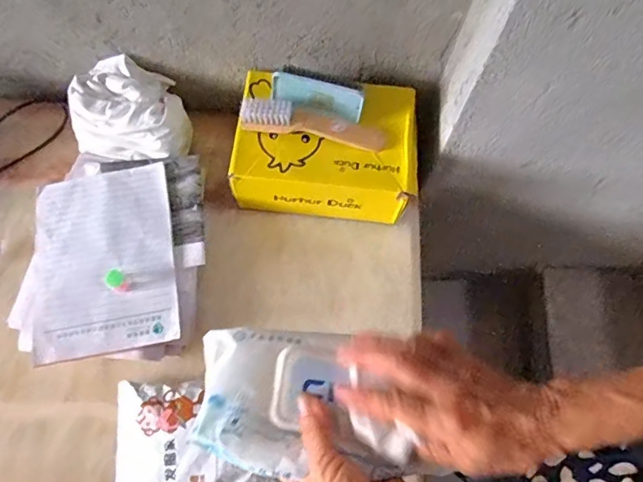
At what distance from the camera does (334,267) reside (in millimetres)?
772

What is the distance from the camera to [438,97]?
2.487 ft

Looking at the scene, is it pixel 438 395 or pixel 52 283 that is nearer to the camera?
pixel 438 395

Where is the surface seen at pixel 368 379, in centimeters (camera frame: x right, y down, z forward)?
(3.4, 9.9, 36.2)

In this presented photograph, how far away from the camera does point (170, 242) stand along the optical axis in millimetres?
702

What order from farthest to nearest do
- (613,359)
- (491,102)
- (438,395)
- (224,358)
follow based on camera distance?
1. (613,359)
2. (491,102)
3. (224,358)
4. (438,395)

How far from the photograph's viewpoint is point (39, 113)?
0.837m

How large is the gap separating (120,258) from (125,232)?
38mm

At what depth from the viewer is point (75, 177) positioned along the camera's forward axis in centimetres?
73.7

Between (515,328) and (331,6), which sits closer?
(331,6)

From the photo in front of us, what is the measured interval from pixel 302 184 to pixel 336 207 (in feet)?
0.223

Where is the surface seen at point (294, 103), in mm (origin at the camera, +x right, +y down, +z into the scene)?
(-37, -191, 709)

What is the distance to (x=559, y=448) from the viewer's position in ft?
1.065

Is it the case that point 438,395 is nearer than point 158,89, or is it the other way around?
point 438,395

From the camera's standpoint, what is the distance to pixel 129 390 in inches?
25.63

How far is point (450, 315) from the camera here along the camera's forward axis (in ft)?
4.088

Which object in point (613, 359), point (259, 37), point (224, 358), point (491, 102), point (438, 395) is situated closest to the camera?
point (438, 395)

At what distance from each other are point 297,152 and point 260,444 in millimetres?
438

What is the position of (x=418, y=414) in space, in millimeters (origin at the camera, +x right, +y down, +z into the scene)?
(65, 118, 344)

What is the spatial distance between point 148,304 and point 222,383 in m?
0.330

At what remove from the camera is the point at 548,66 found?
57.5 cm

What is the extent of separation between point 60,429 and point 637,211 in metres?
0.960

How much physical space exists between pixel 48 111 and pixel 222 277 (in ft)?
1.360
